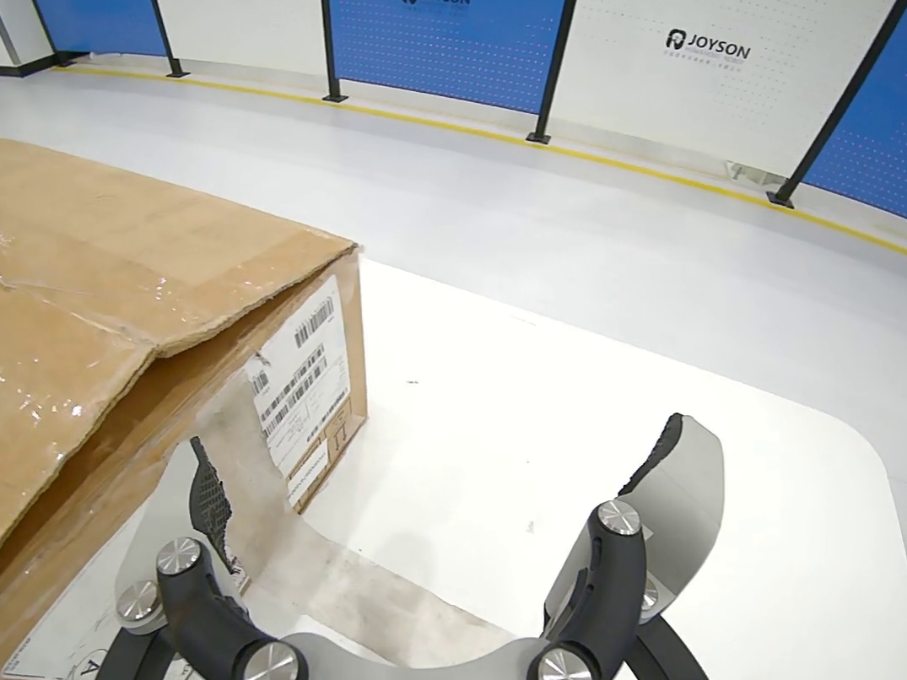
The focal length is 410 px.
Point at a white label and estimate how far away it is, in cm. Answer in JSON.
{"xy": [311, 469], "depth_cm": 26.8}
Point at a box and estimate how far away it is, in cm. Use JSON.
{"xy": [90, 302], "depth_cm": 15.5}
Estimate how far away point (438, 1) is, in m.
2.096
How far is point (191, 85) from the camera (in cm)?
277.6
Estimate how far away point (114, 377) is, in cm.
13.2
